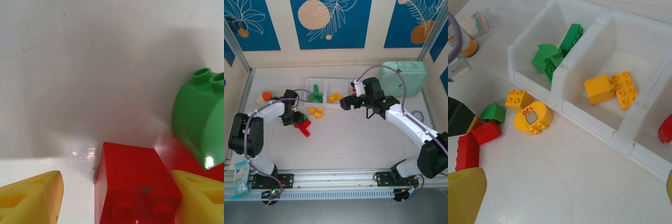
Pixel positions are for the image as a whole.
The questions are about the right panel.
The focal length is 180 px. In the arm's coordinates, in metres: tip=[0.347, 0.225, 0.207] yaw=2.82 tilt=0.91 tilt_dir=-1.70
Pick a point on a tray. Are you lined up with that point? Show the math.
Tray: pixel (586, 122)
Going straight down, the gripper lands at: (608, 187)
Error right in the image ≈ -0.022 m
Error up in the image ≈ 0.088 m
Image right, in the arm's axes = (cos(yaw), sin(yaw)) = (cos(2.82), sin(2.82)) = (-0.949, 0.316)
Image up, in the arm's axes = (-sin(yaw), cos(yaw)) = (-0.316, -0.949)
Move = error right * image right + error up * image up = -0.022 * (-0.949, 0.316) + 0.088 * (-0.316, -0.949) = (-0.007, -0.090) m
Goal = tip + move = (0.347, 0.225) + (-0.007, -0.090) = (0.340, 0.135) m
Length of the move = sqrt((-0.007)^2 + (-0.090)^2) = 0.090 m
Lined up (within 0.02 m)? 0.090 >= 0.02, so no
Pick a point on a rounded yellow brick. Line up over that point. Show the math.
Rounded yellow brick: pixel (533, 119)
Going straight down, the gripper lands at: (608, 187)
Error right in the image ≈ -0.113 m
Error up in the image ≈ 0.104 m
Image right, in the arm's axes = (cos(yaw), sin(yaw)) = (cos(2.82), sin(2.82)) = (-0.949, 0.316)
Image up, in the arm's axes = (-sin(yaw), cos(yaw)) = (-0.316, -0.949)
Move = error right * image right + error up * image up = -0.113 * (-0.949, 0.316) + 0.104 * (-0.316, -0.949) = (0.074, -0.134) m
Goal = tip + move = (0.347, 0.225) + (0.074, -0.134) = (0.421, 0.091) m
Length of the move = sqrt(0.074^2 + (-0.134)^2) = 0.153 m
Already lined up (within 0.02 m)? 0.153 >= 0.02, so no
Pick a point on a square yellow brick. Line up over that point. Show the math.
Square yellow brick: pixel (519, 99)
Going straight down, the gripper lands at: (608, 187)
Error right in the image ≈ -0.139 m
Error up in the image ≈ 0.141 m
Image right, in the arm's axes = (cos(yaw), sin(yaw)) = (cos(2.82), sin(2.82)) = (-0.949, 0.316)
Image up, in the arm's axes = (-sin(yaw), cos(yaw)) = (-0.316, -0.949)
Move = error right * image right + error up * image up = -0.139 * (-0.949, 0.316) + 0.141 * (-0.316, -0.949) = (0.087, -0.178) m
Goal = tip + move = (0.347, 0.225) + (0.087, -0.178) = (0.434, 0.047) m
Length of the move = sqrt(0.087^2 + (-0.178)^2) = 0.198 m
Already lined up (within 0.02 m)? 0.198 >= 0.02, so no
